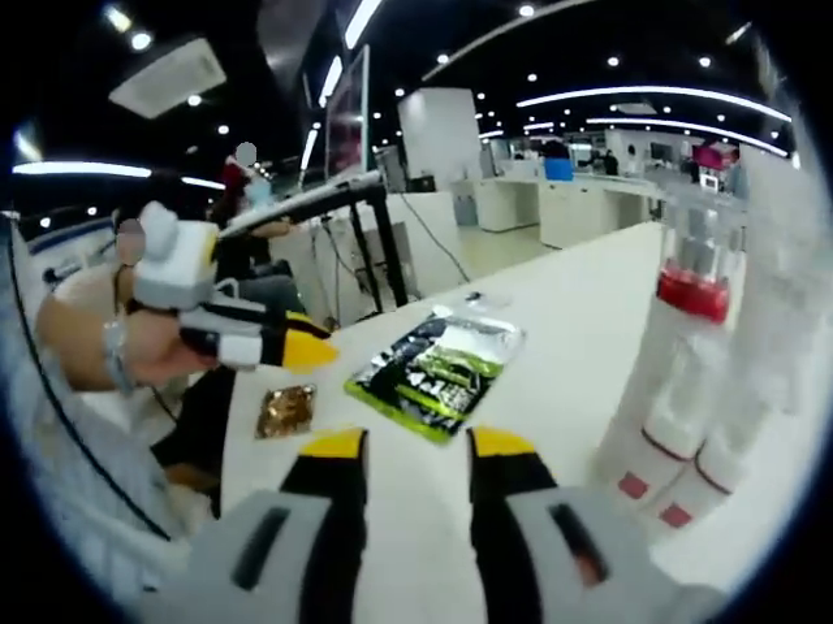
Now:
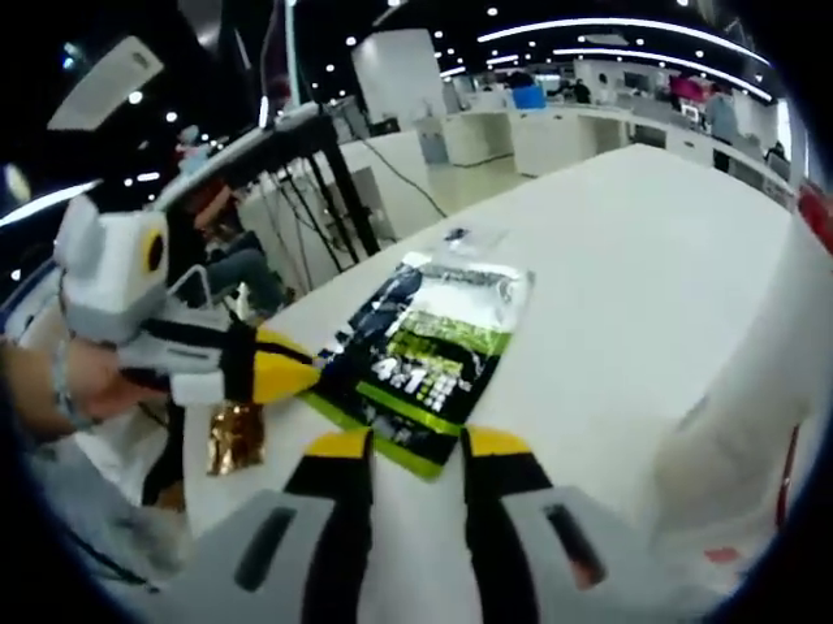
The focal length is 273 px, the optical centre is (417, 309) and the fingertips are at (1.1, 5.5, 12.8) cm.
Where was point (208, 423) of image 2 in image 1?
[263, 395]
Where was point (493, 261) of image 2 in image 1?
[499, 319]
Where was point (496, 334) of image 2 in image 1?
[493, 364]
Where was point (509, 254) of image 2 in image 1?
[512, 314]
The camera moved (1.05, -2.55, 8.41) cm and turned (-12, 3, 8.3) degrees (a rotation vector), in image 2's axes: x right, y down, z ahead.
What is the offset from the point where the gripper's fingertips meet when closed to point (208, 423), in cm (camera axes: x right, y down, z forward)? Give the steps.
Same point in image 1: (263, 395)
Lens distortion: too large to triangulate
Estimated depth ≈ 16.9 cm
Right of the camera ≈ -18.0 cm
Down from the camera ≈ 9.8 cm
Offset = (right, down, depth) − fingertips = (-18.0, 9.8, 16.9) − (1.1, 5.5, 12.8) = (-19.1, 4.3, 4.1) cm
Between the fingers? no
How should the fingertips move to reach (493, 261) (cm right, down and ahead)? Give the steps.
Same point in image 1: (499, 319)
Lens distortion: too large to triangulate
Estimated depth ≈ 22.8 cm
Right of the camera ≈ 6.6 cm
Down from the camera ≈ -4.1 cm
Offset = (right, down, depth) − fingertips = (6.6, -4.1, 22.8) − (1.1, 5.5, 12.8) = (5.5, -9.6, 10.0) cm
Between the fingers? no
